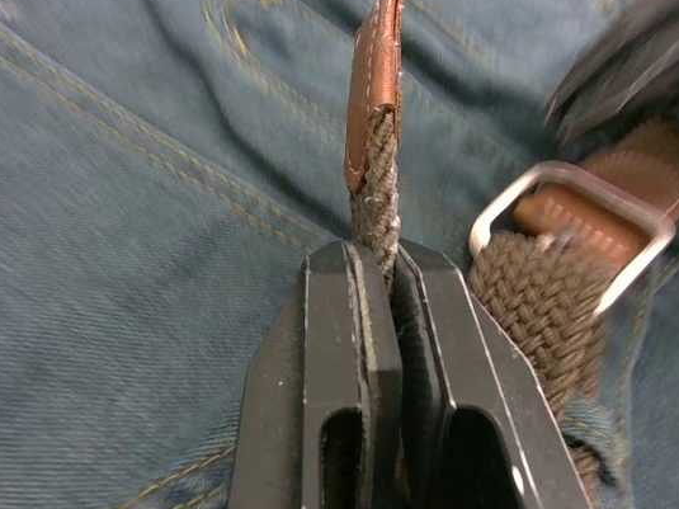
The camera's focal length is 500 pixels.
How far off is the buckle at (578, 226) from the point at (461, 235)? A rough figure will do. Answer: 32 mm
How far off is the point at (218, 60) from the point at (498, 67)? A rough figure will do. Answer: 112 mm
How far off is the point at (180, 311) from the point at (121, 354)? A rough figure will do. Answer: 16 mm
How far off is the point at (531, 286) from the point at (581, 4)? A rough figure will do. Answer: 217 mm
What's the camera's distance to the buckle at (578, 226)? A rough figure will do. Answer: 139 mm
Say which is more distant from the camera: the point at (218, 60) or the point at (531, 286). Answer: The point at (218, 60)
